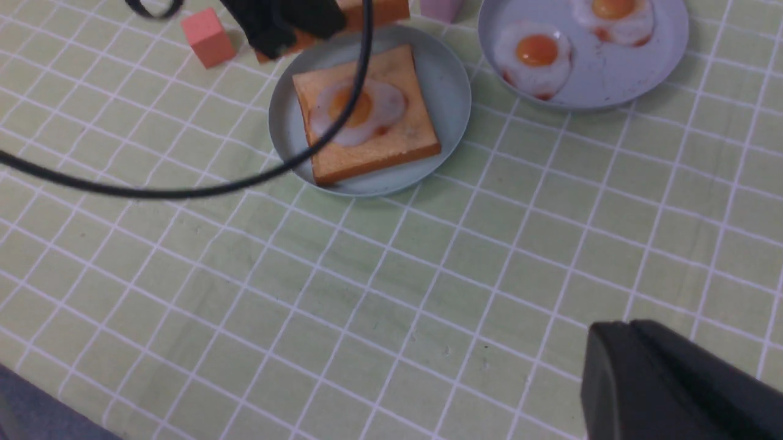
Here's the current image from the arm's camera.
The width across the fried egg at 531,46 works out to 0.07 meters.
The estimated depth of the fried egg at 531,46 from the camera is 0.52 meters.
